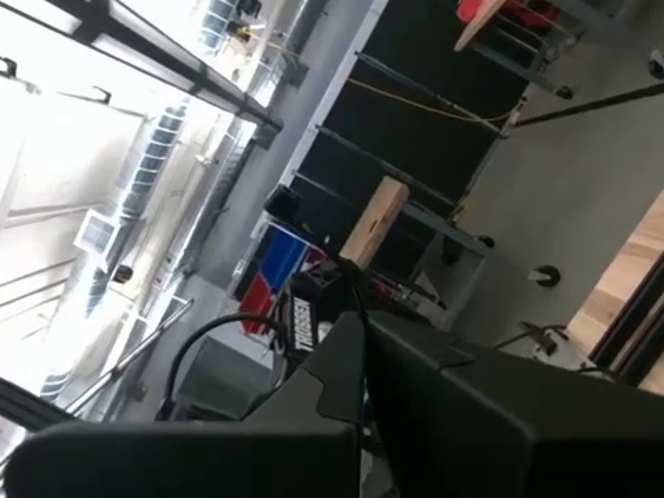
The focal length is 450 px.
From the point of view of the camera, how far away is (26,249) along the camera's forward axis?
3366 mm

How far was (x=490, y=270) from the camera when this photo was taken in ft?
10.662

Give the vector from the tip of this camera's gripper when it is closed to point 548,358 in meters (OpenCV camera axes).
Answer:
(0.335, 0.155, 0.605)

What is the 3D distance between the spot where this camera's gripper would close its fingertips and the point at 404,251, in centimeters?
358.3

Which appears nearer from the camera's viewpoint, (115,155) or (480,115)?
(115,155)

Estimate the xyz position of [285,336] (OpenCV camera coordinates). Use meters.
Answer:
(-0.049, 0.092, 0.465)

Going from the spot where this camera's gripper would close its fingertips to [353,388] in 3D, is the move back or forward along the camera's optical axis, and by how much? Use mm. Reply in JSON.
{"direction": "back", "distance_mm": 42}

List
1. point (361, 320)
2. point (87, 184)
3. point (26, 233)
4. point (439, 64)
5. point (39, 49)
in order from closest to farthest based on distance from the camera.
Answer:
point (361, 320) → point (39, 49) → point (26, 233) → point (87, 184) → point (439, 64)

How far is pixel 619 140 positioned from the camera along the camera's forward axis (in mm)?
2548

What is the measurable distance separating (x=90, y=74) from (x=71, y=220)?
129.9 cm

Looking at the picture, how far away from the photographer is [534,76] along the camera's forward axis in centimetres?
354.1

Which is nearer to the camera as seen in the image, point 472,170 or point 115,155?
point 115,155

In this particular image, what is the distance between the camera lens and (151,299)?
4.886 metres

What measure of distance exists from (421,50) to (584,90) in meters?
1.681

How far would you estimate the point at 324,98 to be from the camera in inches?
183.47

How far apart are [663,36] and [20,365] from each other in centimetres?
535.6

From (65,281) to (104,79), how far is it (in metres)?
1.913

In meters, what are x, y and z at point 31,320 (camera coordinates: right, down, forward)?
(-2.634, 0.624, 3.799)

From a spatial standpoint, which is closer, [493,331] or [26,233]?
[493,331]

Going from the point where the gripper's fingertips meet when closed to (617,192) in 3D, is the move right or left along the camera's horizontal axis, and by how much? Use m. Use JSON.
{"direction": "right", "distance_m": 1.444}

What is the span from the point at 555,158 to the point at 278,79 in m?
2.873

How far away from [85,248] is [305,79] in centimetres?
274.9

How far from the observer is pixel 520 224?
3.178 meters

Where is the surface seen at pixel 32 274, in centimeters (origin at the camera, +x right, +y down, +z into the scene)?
(-247.4, 21.2, 359.0)

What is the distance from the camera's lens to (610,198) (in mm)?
2351

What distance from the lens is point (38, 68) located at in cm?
259.1

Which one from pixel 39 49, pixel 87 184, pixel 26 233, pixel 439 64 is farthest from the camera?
pixel 439 64
